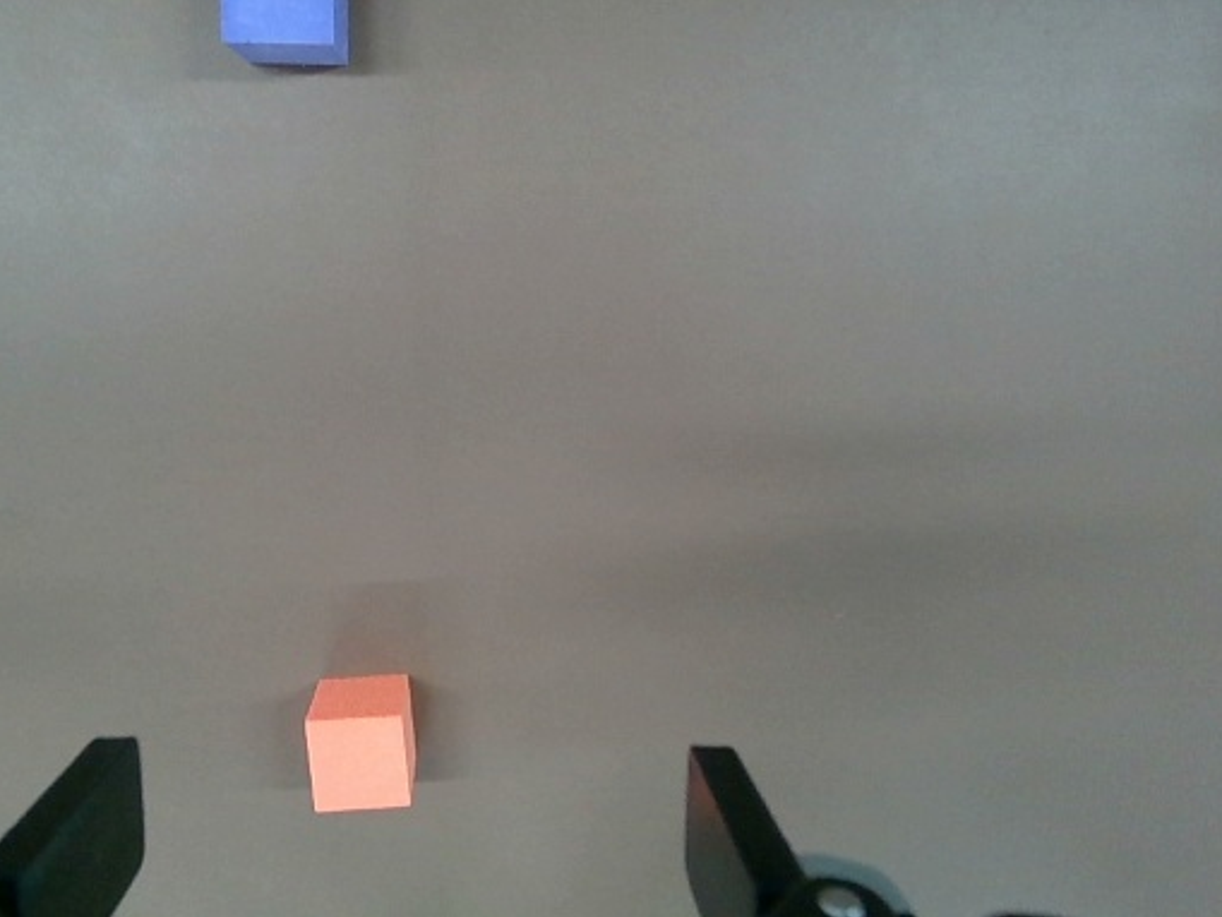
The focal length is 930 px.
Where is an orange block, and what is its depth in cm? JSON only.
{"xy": [363, 714], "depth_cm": 58.1}
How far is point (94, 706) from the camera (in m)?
0.63
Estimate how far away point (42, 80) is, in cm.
54.6
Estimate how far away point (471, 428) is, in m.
0.59
